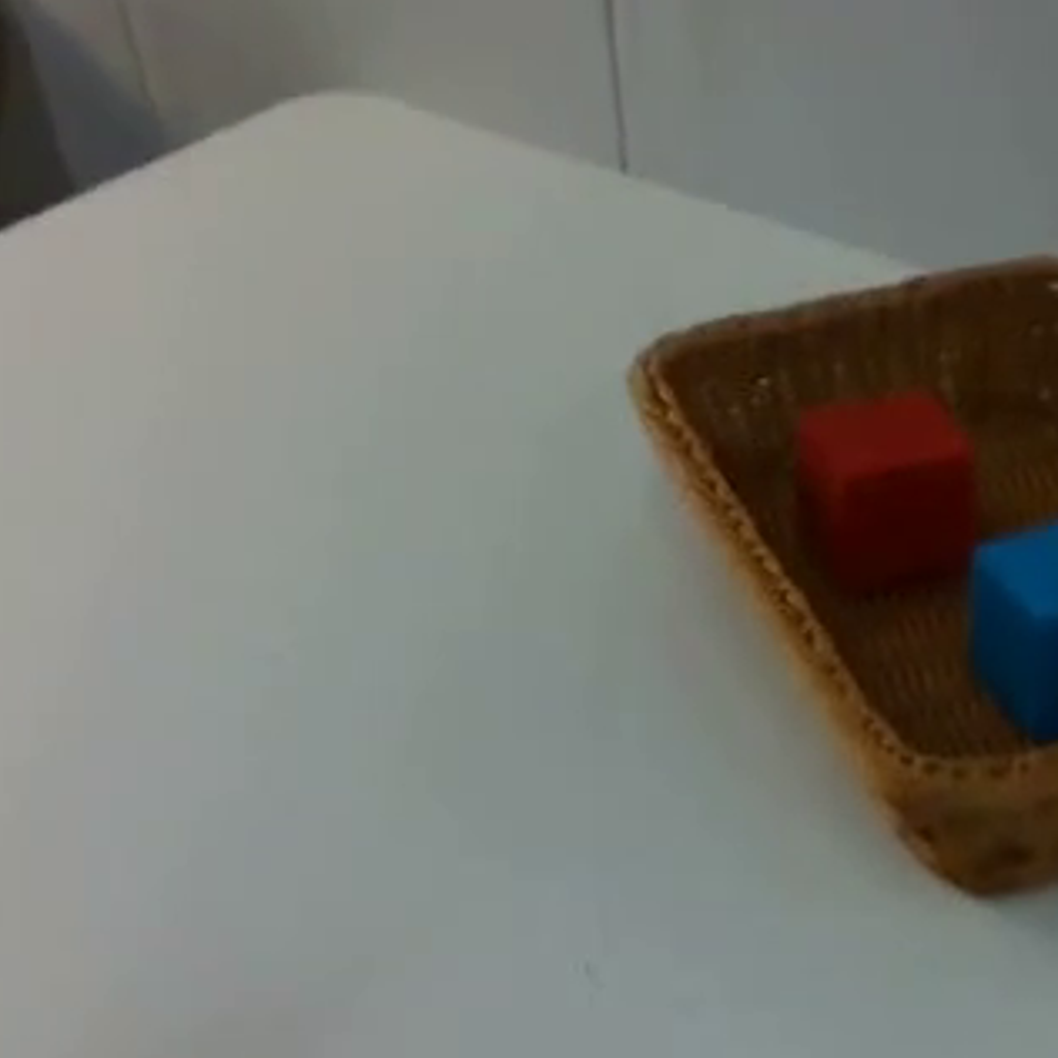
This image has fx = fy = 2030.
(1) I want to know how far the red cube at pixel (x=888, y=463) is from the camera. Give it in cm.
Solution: approximately 69.5cm
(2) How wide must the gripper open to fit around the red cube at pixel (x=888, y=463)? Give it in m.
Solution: approximately 0.061m
